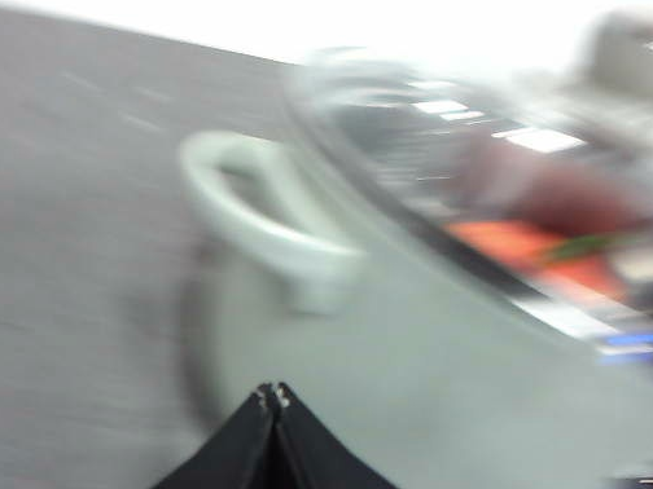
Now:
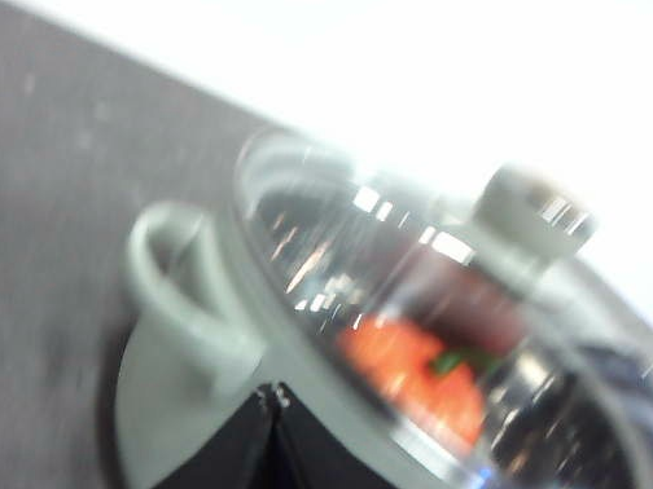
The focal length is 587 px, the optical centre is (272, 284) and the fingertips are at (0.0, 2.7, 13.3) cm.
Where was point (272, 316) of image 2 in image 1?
[367, 214]
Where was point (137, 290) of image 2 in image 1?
[203, 208]
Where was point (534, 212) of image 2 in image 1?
[642, 45]
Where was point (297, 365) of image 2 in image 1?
[406, 261]
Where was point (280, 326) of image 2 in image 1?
[379, 224]
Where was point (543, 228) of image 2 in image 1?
out of view
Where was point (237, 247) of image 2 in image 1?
[310, 155]
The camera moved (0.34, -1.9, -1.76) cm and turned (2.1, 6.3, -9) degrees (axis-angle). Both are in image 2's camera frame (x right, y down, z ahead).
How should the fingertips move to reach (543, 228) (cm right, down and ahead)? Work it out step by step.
In image 1: out of view, so can't triangulate
Estimated depth ≈ 22.7 cm
Right of the camera = (x - centre x) · depth / focal length = (543 - 272) · 22.7 / 587 = 10.5 cm
Down from the camera = (y - centre y) · depth / focal length = (228 - 284) · 22.7 / 587 = -2.2 cm
Offset = (right, down, depth) - fingertips = (10.5, -2.2, 22.7) - (0.0, 2.7, 13.3) = (10.5, -4.9, 9.4) cm
Would closing now pinch that exact spot? no
